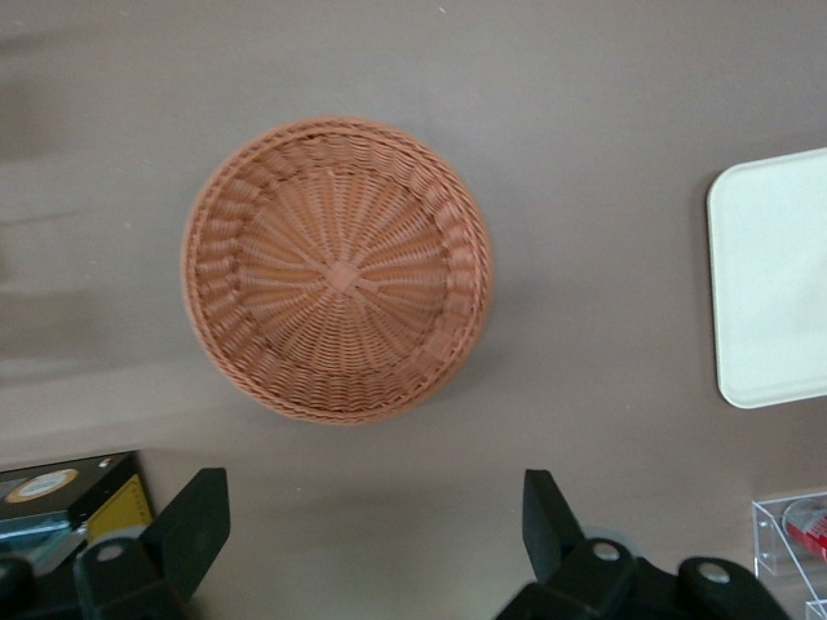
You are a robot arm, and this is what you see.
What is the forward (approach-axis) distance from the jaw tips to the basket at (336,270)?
36.4cm.
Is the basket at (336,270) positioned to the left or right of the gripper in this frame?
Left.
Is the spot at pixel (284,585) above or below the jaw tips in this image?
Below.
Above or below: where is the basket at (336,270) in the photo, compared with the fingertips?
Above.
